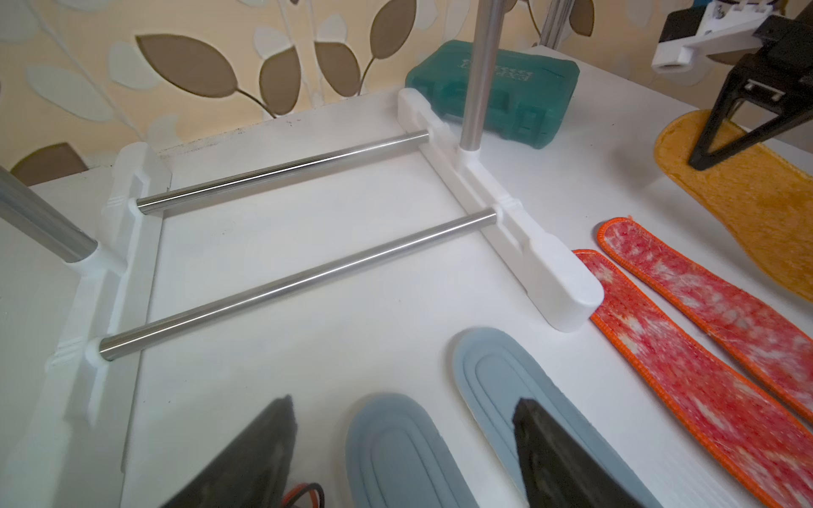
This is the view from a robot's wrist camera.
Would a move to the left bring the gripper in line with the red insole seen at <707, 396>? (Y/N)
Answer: N
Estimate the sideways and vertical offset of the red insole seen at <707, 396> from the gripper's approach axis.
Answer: 229 mm right / 99 mm down
